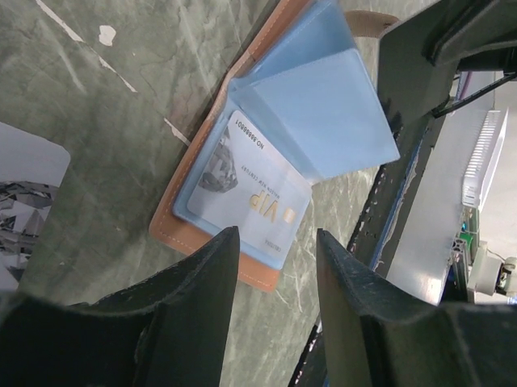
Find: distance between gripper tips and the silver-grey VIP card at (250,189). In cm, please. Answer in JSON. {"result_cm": 4.6}
